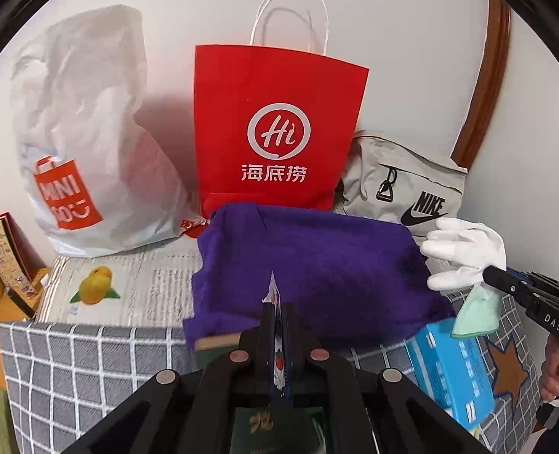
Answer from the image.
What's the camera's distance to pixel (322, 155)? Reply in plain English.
Measured from the camera, pixel (322, 155) is 33.3cm away.

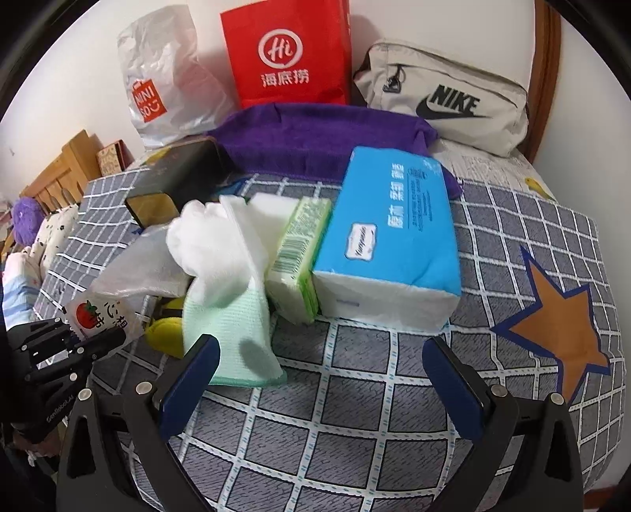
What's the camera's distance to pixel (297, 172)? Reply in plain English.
Measured from the camera, pixel (297, 172) is 27.1cm away.

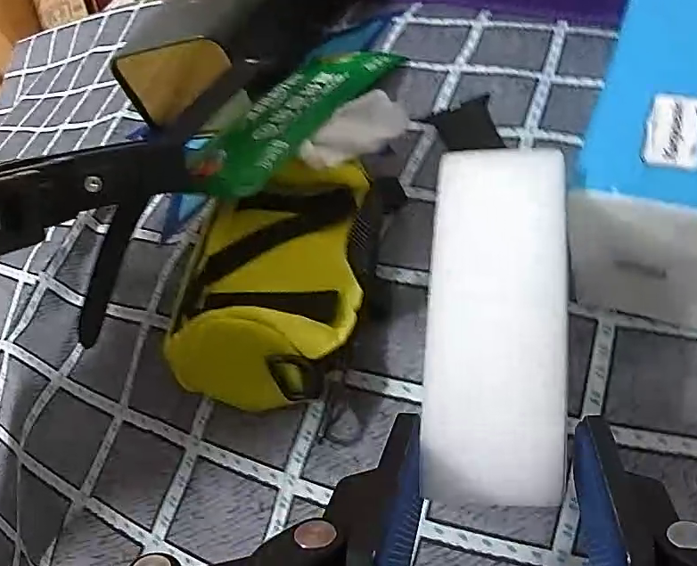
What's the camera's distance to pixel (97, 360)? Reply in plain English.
Measured from the camera, pixel (97, 360) is 22.3cm away.

